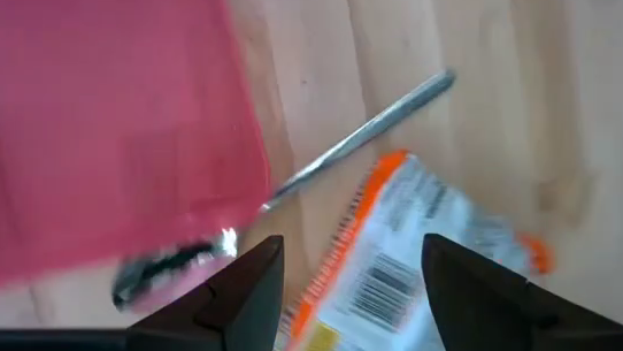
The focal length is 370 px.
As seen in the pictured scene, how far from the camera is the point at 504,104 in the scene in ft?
0.68

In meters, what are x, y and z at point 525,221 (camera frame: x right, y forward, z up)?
(0.124, 0.211, -0.027)

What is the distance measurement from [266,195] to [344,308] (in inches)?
2.78

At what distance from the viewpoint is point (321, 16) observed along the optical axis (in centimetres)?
19.7

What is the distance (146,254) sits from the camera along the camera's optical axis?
0.636 feet

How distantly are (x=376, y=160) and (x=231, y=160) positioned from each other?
7.7cm

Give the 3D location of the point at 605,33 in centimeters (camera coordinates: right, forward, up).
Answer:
(16.9, 20.9, 8.1)

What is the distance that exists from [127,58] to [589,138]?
0.26 m

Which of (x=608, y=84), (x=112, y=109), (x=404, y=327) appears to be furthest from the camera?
(x=608, y=84)

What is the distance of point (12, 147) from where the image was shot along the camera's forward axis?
0.19m

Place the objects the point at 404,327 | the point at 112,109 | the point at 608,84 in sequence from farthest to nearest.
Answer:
the point at 608,84, the point at 112,109, the point at 404,327

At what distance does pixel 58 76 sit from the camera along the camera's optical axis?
187 mm

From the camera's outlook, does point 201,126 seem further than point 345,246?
Yes

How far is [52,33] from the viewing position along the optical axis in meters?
0.19

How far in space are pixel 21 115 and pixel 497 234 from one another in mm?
238

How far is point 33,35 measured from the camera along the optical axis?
0.19 metres

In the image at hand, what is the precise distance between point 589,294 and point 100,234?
0.918 ft

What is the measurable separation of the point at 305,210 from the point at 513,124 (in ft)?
0.42

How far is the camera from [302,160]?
0.20 meters

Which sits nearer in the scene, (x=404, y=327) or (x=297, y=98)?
(x=404, y=327)

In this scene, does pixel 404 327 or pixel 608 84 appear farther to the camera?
pixel 608 84

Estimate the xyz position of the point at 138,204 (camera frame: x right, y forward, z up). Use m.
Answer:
(-0.089, 0.193, -0.015)

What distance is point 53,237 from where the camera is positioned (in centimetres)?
19.0
